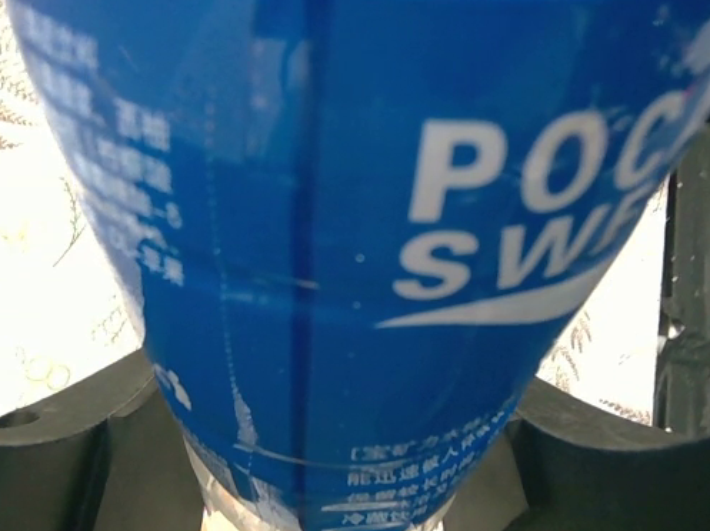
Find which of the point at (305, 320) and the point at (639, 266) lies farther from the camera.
point at (639, 266)
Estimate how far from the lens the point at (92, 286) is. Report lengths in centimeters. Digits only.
21.5
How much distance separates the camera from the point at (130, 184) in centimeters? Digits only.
4.7
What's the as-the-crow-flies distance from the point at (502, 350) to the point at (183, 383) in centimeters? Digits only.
3.6
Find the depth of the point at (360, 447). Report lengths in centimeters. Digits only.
6.3
